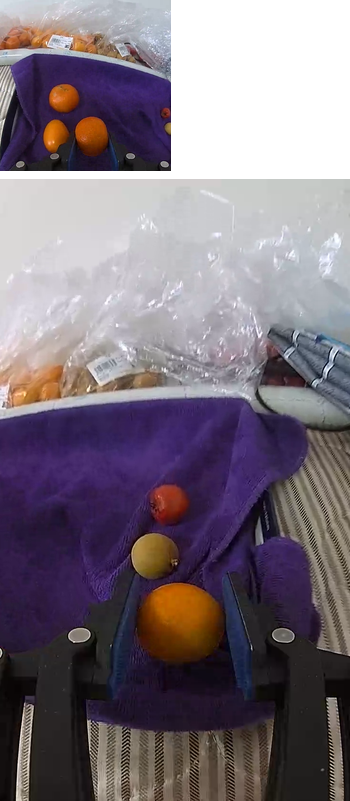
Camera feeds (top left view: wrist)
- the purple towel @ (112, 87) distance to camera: 21.4 centimetres
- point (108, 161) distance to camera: 12.4 centimetres
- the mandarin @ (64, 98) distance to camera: 14.5 centimetres
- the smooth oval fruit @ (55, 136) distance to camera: 11.1 centimetres
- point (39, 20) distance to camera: 26.0 centimetres
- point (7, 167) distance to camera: 6.9 centimetres
